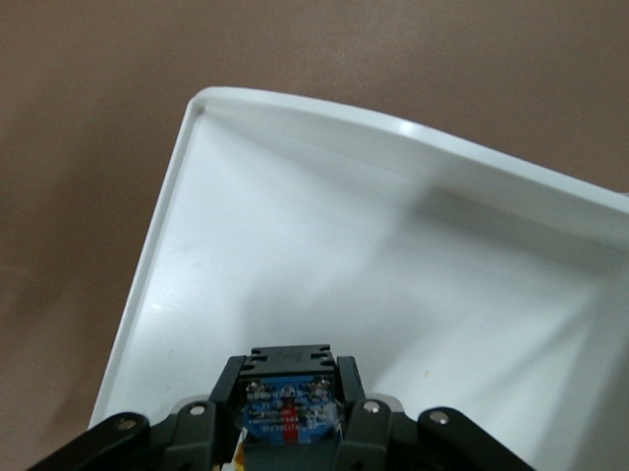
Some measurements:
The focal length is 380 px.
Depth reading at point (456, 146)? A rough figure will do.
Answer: 11 centimetres
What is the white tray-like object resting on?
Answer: It is resting on a plain brown surface.
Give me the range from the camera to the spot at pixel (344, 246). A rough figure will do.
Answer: 17 centimetres
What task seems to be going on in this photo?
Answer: A gripper seems to be held over an empty white container, perhaps to pick something up or put something in, though the exact task isn't clear.
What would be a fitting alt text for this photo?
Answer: A black gripper with an exposed blue circuit board reaches over an empty white tray on a brown surface.
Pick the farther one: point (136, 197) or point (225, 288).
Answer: point (136, 197)
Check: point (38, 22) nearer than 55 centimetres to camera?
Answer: yes
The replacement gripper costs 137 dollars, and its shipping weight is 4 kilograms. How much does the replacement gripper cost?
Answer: 137 dollars
